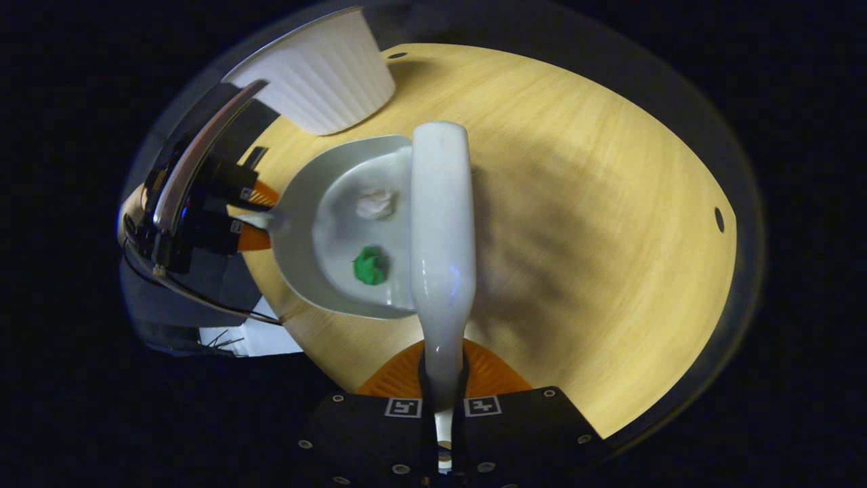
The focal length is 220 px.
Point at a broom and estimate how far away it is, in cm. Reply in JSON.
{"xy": [441, 224], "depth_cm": 10.2}
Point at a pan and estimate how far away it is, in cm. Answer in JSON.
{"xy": [318, 251], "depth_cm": 21.2}
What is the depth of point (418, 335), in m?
0.19
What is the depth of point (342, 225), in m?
0.21
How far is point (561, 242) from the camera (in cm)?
17.8
